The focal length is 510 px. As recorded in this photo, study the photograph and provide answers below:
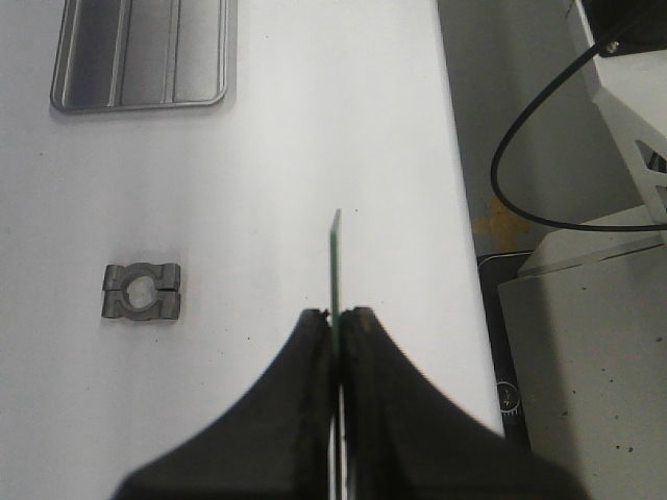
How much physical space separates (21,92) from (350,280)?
32.0cm

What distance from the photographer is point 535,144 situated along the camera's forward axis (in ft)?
4.02

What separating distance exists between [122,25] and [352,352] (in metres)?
0.44

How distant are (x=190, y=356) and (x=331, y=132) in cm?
19.8

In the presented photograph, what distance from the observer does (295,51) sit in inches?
17.04

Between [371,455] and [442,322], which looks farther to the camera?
[442,322]

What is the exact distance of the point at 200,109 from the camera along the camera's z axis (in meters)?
0.42

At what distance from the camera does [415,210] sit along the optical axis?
0.38m

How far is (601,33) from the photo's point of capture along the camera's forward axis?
40.5 centimetres

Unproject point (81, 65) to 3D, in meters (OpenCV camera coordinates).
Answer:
(-0.213, -0.137, 0.435)

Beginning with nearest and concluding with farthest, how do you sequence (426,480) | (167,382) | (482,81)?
(426,480)
(167,382)
(482,81)

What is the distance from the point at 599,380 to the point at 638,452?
91 mm

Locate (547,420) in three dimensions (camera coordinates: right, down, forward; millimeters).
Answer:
(312, 284, 755)

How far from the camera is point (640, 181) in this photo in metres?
0.42

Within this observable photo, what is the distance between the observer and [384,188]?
1.271 feet

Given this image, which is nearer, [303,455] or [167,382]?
[303,455]

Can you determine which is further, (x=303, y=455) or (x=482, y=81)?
(x=482, y=81)

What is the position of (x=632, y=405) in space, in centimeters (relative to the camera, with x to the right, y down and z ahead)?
(35.3, 21.3, 61.2)

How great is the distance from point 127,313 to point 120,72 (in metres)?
0.21

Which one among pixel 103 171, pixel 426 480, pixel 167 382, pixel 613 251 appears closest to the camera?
pixel 426 480

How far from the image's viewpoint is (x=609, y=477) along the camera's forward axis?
639 mm

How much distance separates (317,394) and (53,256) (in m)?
0.36

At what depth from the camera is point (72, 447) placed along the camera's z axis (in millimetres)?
339
